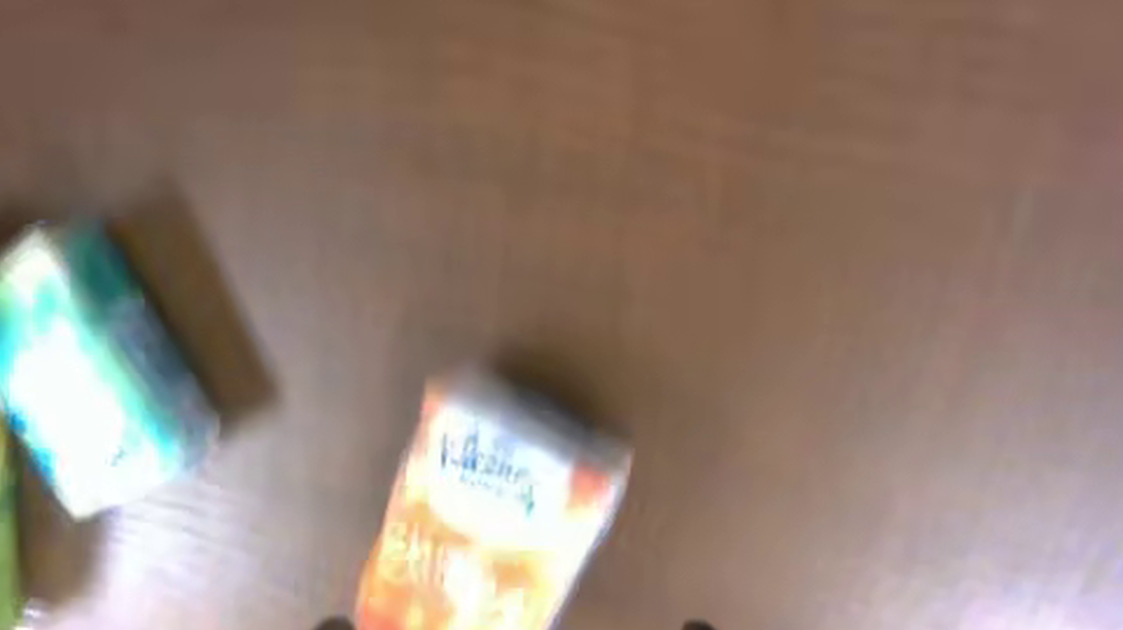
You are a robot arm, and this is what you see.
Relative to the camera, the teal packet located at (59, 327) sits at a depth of 0.220 m.
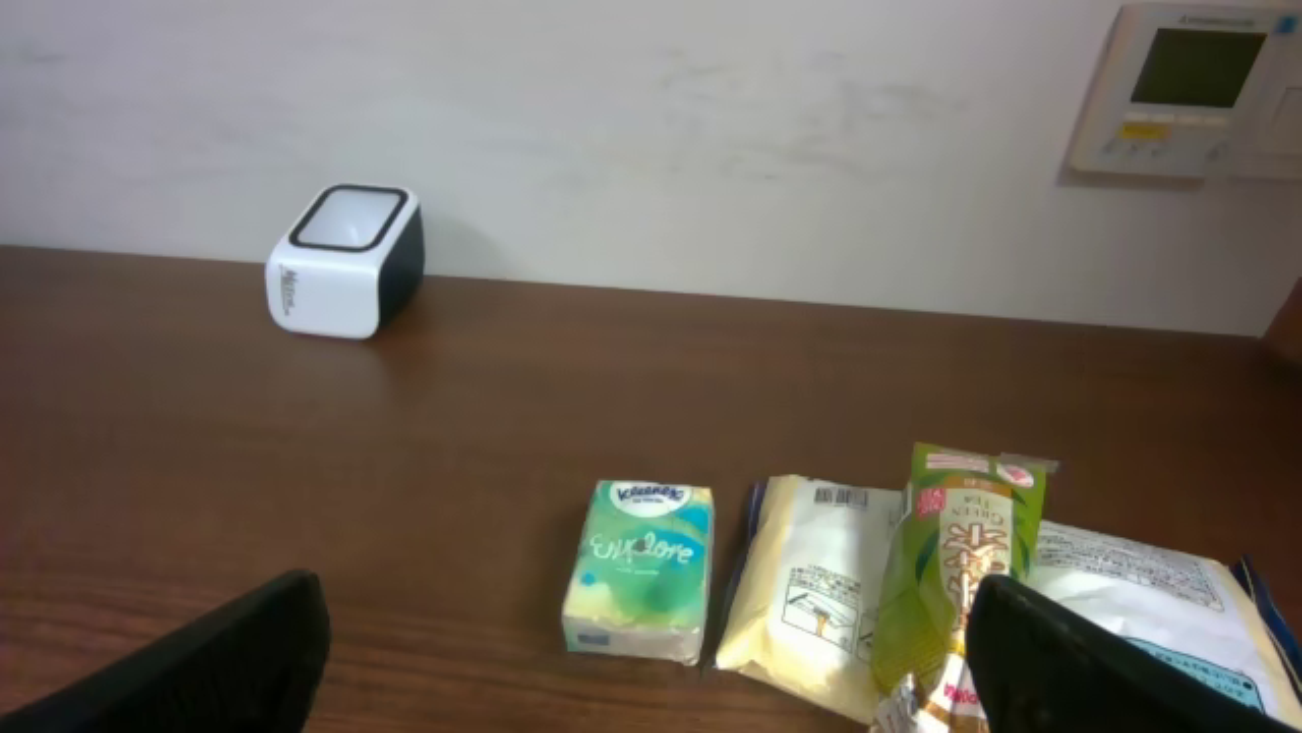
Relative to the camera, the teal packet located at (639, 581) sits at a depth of 0.254 m.
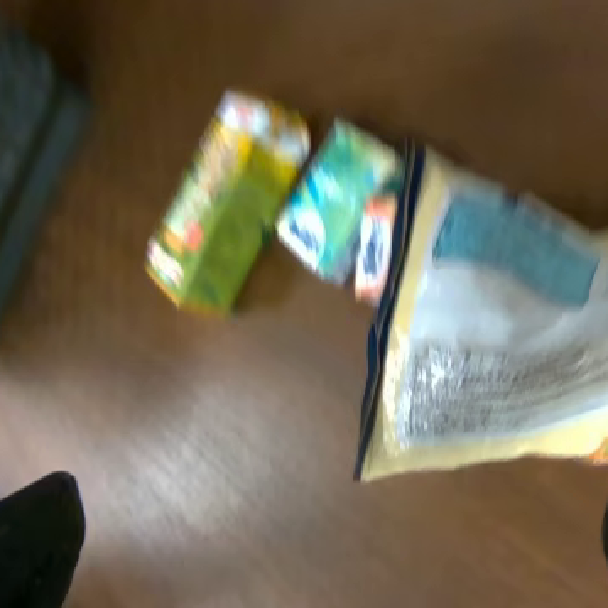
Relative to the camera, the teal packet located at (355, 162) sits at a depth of 0.294 m.
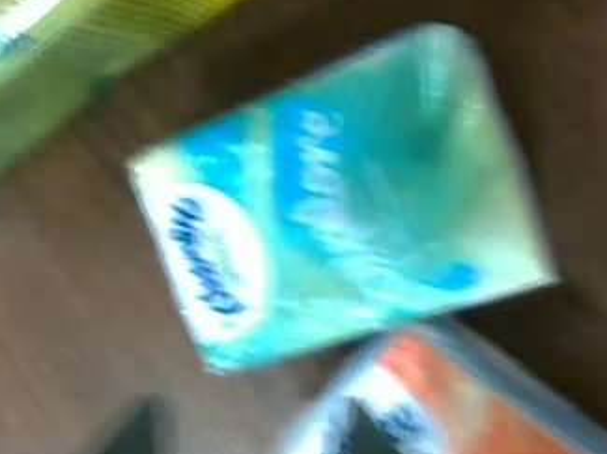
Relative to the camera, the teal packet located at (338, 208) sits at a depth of 0.119 m.
